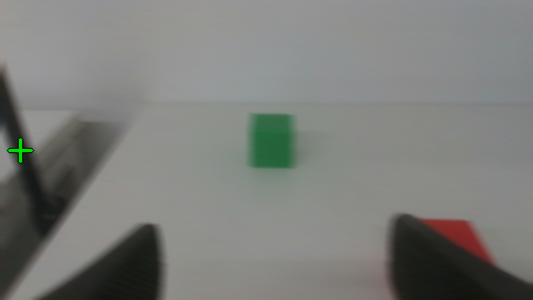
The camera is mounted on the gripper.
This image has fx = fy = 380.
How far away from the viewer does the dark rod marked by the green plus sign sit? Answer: Roughly 41.6 cm.
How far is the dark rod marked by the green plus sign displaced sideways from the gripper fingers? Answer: 27.3 cm to the left.
